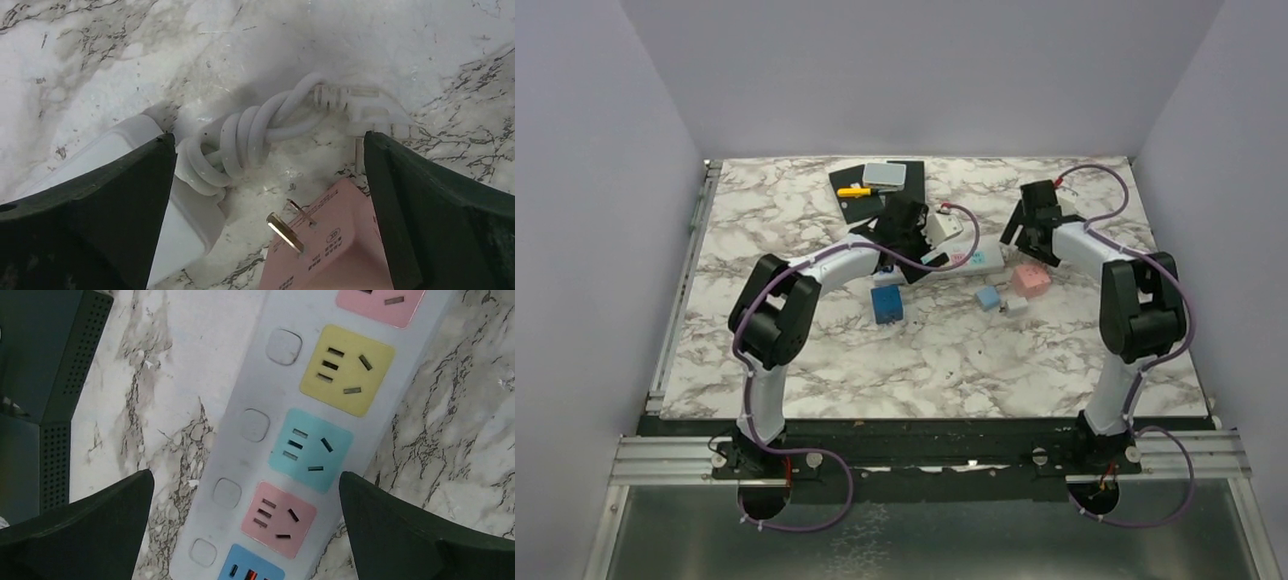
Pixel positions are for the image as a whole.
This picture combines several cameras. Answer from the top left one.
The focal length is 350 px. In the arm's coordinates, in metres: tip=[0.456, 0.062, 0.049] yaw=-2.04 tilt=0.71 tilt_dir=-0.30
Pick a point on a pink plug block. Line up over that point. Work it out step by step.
Pink plug block: pixel (353, 263)
Spot straight below the gripper: (276, 134)
Offset right in the image ≈ 0.034 m
Offset up in the image ≈ -0.039 m
Image right, in the arm's axes = (cos(yaw), sin(yaw)) = (cos(-2.04), sin(-2.04)) = (-0.452, -0.892)
Image up, in the arm's axes = (-sin(yaw), cos(yaw)) = (0.892, -0.452)
Move = offset right * image right + offset up * image up = 0.034 * (-0.452, -0.892) + (-0.039) * (0.892, -0.452) = (-0.050, -0.013) m
Goal = tip + move = (0.456, 0.062) + (-0.050, -0.013) = (0.406, 0.049) m
Distance to move = sqrt((-0.050)^2 + (-0.013)^2) = 0.052 m
Already lined up (within 0.02 m)? 0.052 >= 0.02, so no
